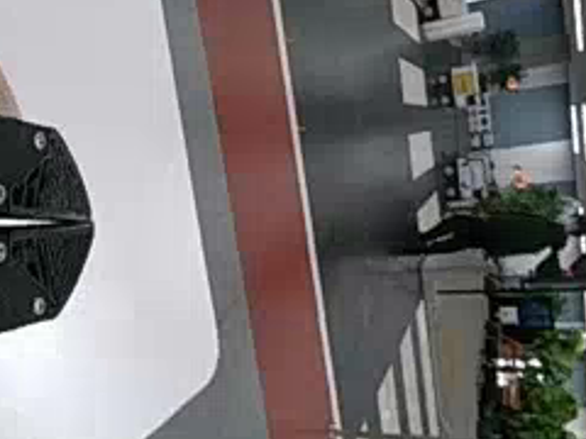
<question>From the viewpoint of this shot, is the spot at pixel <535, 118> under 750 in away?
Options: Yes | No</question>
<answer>Yes</answer>
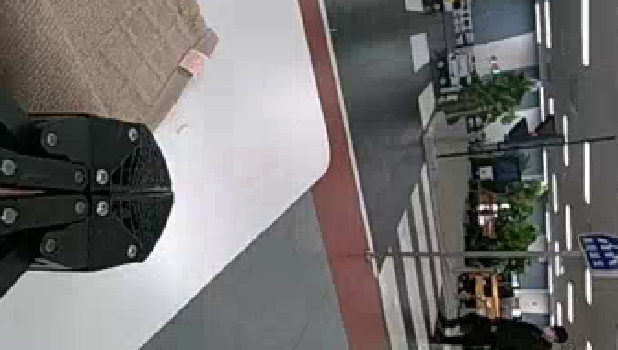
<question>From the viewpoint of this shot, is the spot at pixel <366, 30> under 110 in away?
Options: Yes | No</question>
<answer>No</answer>
